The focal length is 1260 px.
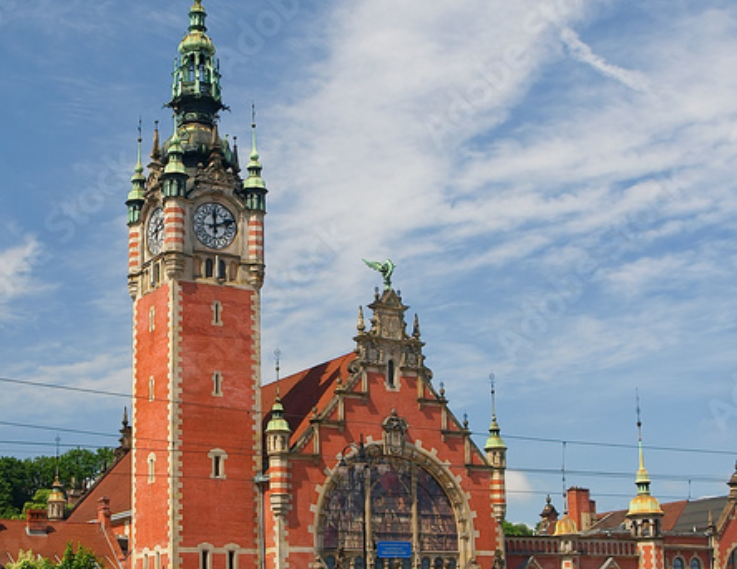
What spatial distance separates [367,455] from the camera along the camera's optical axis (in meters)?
66.0

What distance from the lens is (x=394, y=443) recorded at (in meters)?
66.5

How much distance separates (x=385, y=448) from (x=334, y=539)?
18.9ft

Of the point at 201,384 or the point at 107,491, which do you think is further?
the point at 107,491

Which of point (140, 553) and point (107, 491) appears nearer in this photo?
point (140, 553)

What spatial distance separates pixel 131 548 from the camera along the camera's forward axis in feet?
218

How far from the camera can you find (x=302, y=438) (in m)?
64.0

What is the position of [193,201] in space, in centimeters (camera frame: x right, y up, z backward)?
(-927, 431, -6783)

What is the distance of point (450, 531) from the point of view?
221 feet

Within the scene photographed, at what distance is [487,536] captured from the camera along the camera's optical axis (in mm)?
67772

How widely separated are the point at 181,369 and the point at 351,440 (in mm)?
9475

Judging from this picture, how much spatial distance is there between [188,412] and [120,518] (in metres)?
13.3

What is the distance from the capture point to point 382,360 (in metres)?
68.0

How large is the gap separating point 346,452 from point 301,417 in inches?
173

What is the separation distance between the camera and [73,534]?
71.8 m

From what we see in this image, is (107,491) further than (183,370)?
Yes

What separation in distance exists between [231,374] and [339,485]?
8072 millimetres

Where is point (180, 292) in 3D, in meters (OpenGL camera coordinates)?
(-9.72, -0.50, -65.63)

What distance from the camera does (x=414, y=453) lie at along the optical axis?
6714 cm

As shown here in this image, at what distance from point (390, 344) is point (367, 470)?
7.16 m

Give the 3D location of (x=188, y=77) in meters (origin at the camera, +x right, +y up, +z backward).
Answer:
(-10.38, 11.87, -74.61)
